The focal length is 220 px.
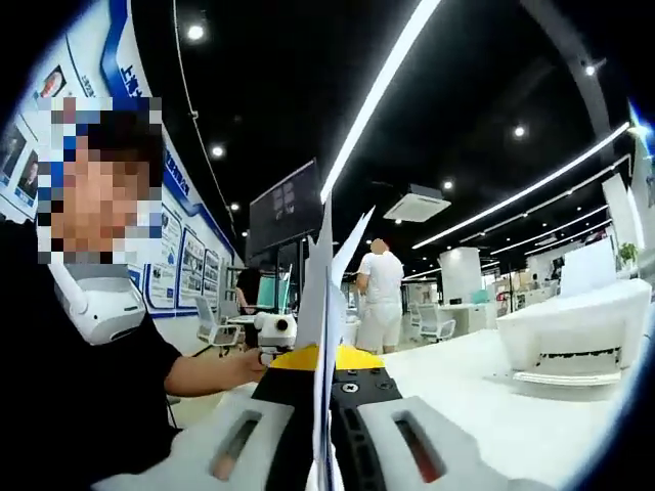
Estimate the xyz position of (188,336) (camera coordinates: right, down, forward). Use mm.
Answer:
(-1944, 1236, 2399)

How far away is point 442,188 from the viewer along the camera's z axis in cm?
330.5

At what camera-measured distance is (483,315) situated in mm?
2654

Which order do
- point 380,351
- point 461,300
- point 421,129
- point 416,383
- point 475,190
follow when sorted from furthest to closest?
1. point 461,300
2. point 475,190
3. point 421,129
4. point 380,351
5. point 416,383

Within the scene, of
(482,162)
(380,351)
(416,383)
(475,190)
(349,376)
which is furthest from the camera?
(475,190)

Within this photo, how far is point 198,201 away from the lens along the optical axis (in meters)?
2.847

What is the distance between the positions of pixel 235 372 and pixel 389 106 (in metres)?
2.533

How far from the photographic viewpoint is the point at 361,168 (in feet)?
9.853

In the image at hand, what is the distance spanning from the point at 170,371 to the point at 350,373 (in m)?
0.460

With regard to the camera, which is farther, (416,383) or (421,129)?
(421,129)

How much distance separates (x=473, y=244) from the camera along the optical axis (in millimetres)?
5367

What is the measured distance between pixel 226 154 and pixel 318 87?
66.45 inches

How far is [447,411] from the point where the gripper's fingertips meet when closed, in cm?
32.9

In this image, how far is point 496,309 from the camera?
2.717 m

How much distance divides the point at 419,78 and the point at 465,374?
7.692ft

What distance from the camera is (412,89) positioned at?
5.341ft

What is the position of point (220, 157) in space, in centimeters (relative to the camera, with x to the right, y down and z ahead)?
(-156.9, -135.4, 269.9)

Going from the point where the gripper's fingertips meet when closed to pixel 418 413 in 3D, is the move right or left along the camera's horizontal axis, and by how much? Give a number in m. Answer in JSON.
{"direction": "right", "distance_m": 0.018}

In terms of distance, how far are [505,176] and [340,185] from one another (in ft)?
9.876

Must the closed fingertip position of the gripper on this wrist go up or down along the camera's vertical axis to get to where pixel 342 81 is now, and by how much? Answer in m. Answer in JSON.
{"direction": "up", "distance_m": 1.708}

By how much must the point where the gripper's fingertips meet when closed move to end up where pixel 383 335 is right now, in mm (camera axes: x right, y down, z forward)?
(492, 716, 1635)

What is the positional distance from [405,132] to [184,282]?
3499 mm

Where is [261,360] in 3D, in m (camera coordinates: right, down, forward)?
(-0.119, 0.204, 0.342)

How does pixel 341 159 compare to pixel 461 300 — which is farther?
pixel 461 300

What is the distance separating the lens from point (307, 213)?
95.8 centimetres

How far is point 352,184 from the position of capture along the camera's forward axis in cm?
341.5

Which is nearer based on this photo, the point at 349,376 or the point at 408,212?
the point at 349,376
